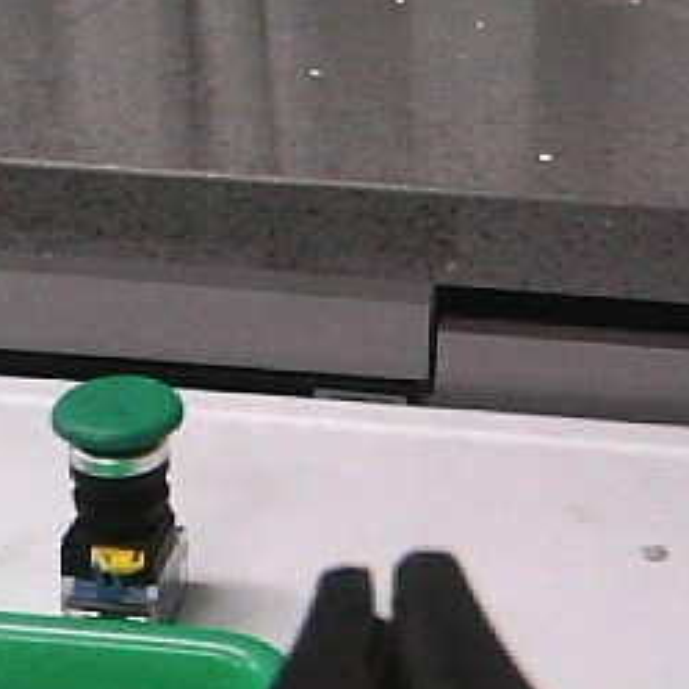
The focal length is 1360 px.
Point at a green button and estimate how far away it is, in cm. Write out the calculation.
Position in the image: (123, 413)
Edges: (53, 416), (181, 416)
Size in the image = 181 - 53 = 128 px
Physical size ≈ 3.6 cm
Distance from the camera = focal length * physical size / size in the image = 1360 * 3.6 / 128 = 38.2 cm
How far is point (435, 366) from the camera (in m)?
0.569
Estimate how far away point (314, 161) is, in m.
0.545
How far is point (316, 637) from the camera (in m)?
0.097
